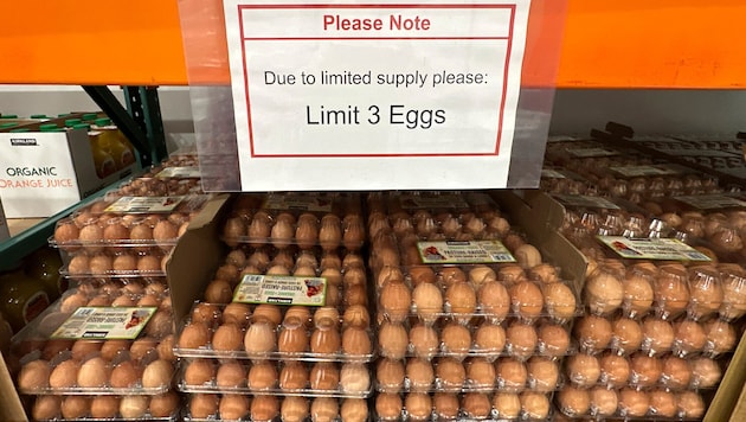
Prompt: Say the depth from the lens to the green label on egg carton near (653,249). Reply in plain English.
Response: Seen from the camera, the green label on egg carton near (653,249) lies at a depth of 92.1 cm.

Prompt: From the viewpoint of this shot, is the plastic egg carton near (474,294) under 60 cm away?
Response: no

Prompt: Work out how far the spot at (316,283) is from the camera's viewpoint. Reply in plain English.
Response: The spot at (316,283) lies at roughly 89.5 cm from the camera.

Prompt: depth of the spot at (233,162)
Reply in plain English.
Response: Relative to the camera, the spot at (233,162) sits at a depth of 66.4 cm.

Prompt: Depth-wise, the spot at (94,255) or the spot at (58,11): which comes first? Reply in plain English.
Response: Checking the spot at (94,255) against the spot at (58,11), the one with less depth is the spot at (58,11).

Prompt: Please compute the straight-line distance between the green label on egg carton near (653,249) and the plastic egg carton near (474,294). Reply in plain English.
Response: The direct distance between the green label on egg carton near (653,249) and the plastic egg carton near (474,294) works out to 31.0 cm.

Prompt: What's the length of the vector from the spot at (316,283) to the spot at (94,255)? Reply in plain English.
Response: The segment joining the spot at (316,283) and the spot at (94,255) has a length of 38.9 cm.

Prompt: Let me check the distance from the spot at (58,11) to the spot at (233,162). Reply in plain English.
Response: A straight line from the spot at (58,11) to the spot at (233,162) would be 22.0 cm long.

